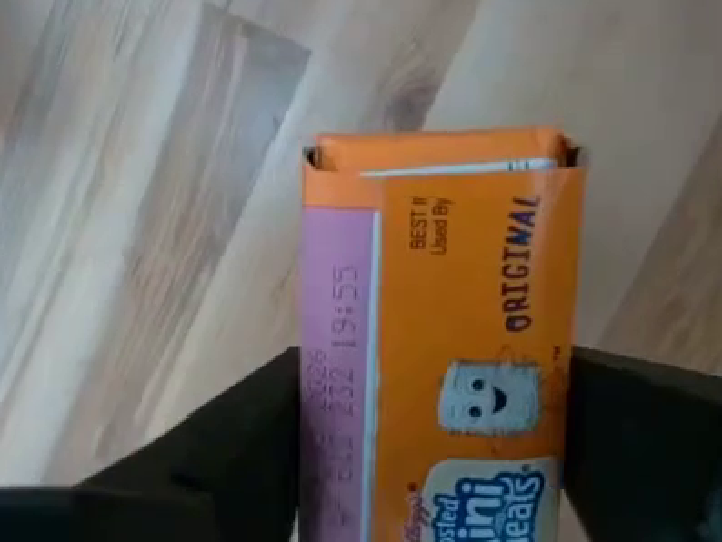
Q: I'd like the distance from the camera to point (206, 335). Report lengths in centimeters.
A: 20.9cm.
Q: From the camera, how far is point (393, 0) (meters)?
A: 0.190m.
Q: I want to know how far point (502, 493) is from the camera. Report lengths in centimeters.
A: 8.1cm.
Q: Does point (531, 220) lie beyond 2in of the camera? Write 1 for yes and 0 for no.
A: 1
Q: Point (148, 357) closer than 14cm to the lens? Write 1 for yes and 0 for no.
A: 0
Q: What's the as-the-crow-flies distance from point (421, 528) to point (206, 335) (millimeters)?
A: 142mm.
